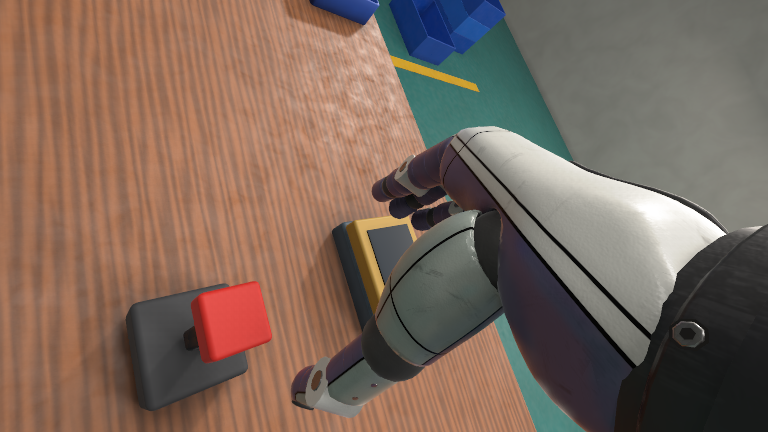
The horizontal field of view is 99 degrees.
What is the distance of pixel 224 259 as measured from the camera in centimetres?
52.7

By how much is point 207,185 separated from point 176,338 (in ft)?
0.853

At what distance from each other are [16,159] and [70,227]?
10.5 centimetres

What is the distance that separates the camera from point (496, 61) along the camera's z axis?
13.737ft

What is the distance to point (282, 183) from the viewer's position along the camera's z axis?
2.120 feet

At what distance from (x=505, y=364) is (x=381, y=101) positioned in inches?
31.10

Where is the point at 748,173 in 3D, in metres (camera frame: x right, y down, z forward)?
(3.842, -0.448, 3.502)

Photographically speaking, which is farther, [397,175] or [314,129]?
[314,129]

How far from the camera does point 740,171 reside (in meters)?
3.542

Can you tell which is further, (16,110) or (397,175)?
(16,110)

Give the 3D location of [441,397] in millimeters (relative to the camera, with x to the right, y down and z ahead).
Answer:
(120, 379, 694)

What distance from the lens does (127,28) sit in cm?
56.8

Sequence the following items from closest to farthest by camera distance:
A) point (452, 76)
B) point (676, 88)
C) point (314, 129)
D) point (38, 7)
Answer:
point (38, 7), point (314, 129), point (452, 76), point (676, 88)

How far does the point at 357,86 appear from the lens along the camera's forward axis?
0.910 m

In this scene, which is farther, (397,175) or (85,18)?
(85,18)

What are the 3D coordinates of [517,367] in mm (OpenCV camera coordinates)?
(866, 983, 2156)

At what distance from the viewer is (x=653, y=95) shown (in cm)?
399.4

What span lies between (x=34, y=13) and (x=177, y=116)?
0.221m

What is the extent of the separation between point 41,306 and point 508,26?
20.085 feet

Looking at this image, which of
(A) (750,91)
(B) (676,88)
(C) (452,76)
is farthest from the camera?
(B) (676,88)

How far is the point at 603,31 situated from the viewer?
4.290 meters

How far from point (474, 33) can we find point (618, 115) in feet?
7.809

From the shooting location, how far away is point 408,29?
9.157ft
